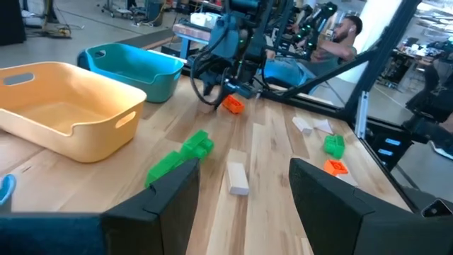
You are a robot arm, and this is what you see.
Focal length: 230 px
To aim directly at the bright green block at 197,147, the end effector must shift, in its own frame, down.
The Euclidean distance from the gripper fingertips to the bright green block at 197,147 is 288 mm.
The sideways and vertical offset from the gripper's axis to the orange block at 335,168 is 199 mm right and 168 mm down.
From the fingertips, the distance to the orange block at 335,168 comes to 395 mm.
